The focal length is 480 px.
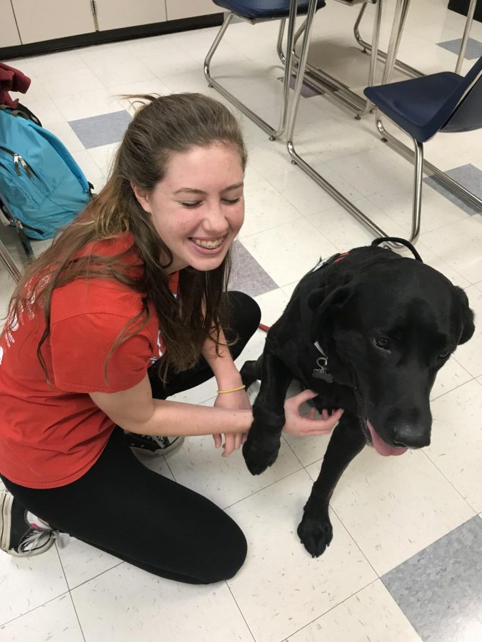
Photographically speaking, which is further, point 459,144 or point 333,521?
point 459,144

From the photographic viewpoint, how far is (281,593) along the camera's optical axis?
1.11 m

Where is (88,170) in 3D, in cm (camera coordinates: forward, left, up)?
(219, 70, 69)

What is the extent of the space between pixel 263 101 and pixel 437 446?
213 cm

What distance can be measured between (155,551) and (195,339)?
44 cm

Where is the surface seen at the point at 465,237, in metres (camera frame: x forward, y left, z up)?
(2.03, -0.95, 0.35)

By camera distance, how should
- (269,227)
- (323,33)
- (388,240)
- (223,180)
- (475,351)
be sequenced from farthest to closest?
(323,33) > (269,227) > (475,351) > (388,240) > (223,180)

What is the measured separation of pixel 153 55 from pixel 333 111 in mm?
1266

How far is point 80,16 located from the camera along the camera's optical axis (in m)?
3.01

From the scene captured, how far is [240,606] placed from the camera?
42.8 inches

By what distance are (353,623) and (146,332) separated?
833 mm

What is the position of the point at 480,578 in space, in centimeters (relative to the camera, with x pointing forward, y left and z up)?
(116, -58, -62)

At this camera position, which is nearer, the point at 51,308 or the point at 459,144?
the point at 51,308

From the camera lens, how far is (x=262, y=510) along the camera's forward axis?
1.24m

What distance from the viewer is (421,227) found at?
2.06 meters

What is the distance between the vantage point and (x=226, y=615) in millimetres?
1075

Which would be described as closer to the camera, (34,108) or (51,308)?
(51,308)

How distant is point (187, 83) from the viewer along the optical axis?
2.81 metres

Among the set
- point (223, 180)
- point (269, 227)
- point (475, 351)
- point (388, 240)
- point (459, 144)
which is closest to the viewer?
point (223, 180)

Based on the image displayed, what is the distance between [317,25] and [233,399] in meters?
3.32

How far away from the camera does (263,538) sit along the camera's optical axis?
119 centimetres

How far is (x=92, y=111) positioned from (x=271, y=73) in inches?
44.4

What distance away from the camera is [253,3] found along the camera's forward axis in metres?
2.31
